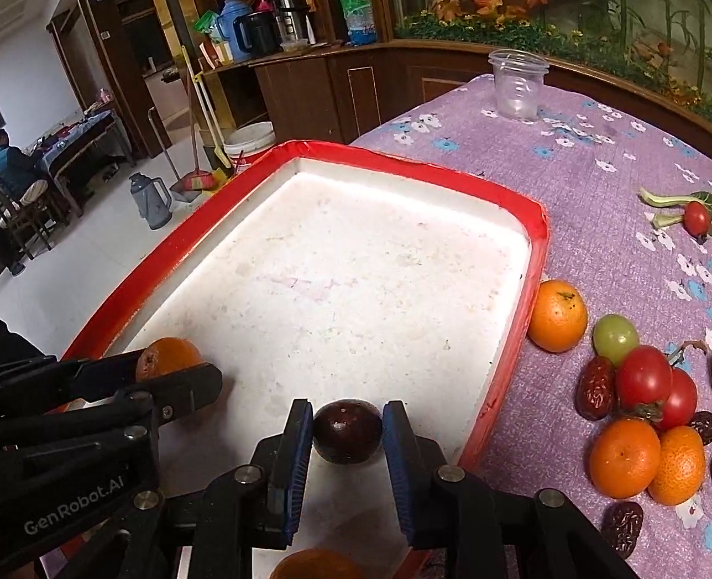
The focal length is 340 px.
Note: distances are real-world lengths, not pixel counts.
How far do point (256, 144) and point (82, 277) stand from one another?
1.418 meters

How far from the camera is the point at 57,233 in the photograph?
93.16 inches

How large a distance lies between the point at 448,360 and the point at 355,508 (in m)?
0.080

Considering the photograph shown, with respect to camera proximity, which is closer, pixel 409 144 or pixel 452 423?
pixel 452 423

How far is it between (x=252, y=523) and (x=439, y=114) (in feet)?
1.375

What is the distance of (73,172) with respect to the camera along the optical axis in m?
2.503

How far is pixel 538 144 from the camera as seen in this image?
309 millimetres

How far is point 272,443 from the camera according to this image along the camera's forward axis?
89 millimetres

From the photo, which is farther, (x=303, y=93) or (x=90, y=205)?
(x=90, y=205)

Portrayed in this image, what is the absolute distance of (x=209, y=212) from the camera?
21.6 centimetres

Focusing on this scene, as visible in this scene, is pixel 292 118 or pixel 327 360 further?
pixel 292 118

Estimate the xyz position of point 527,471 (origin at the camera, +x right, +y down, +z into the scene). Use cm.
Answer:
(7.4, 7.5, 11.6)

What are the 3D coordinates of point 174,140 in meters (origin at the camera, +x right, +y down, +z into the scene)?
(-1.925, -1.671, 3.063)

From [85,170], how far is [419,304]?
4.171 meters

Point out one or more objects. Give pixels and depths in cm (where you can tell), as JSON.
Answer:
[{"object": "water bottle", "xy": [359, 11]}, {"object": "purple floral tablecloth", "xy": [582, 175], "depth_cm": 26.2}]

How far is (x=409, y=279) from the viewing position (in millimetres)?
189

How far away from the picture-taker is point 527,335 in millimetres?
161

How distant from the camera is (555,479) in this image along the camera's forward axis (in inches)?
4.35
